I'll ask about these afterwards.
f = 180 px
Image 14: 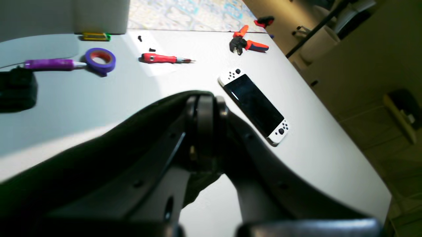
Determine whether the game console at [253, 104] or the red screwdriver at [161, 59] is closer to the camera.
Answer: Pretty sure it's the red screwdriver.
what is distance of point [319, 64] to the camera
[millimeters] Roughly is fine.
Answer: Around 1840 mm.
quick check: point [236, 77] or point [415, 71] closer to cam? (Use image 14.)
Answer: I'd say point [236, 77].
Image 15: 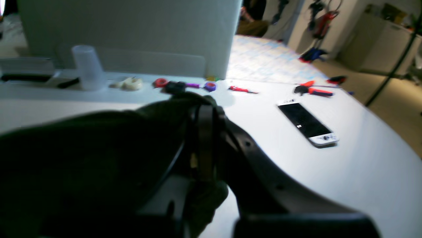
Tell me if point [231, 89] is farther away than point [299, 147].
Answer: yes
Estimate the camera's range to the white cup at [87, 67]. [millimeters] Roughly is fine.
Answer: Its depth is about 576 mm.
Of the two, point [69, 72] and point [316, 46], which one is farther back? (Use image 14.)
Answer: point [316, 46]
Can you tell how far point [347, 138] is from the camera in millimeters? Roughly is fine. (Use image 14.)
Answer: Somewhere near 707 mm.
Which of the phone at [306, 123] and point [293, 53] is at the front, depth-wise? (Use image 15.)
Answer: the phone at [306, 123]
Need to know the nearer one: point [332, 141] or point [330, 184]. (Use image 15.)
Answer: I'd say point [330, 184].
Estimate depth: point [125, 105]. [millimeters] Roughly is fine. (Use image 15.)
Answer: I'd estimate 547 mm.
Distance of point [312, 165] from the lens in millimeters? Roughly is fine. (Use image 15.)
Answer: Around 500 mm.
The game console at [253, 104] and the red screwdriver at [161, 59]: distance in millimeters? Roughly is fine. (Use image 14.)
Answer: ~262 mm
